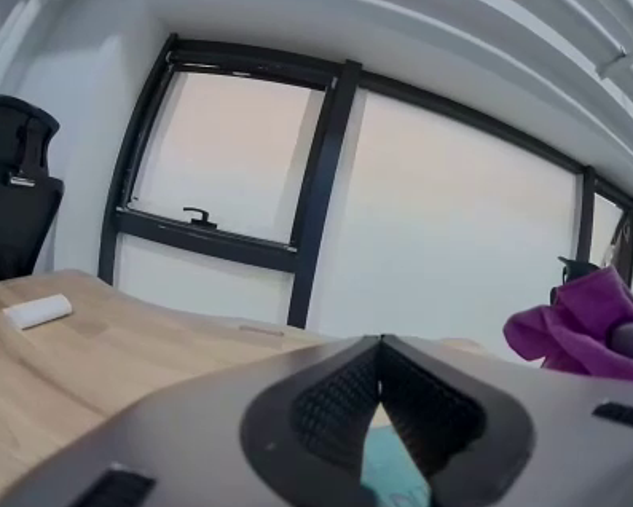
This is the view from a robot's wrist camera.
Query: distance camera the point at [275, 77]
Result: 89.6 centimeters.
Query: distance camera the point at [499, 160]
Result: 96.7 centimeters.
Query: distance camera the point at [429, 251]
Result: 100.8 centimeters.
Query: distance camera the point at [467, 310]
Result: 103.1 centimeters.
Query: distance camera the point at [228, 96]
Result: 92.6 centimeters.
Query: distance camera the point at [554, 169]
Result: 96.2 centimeters.
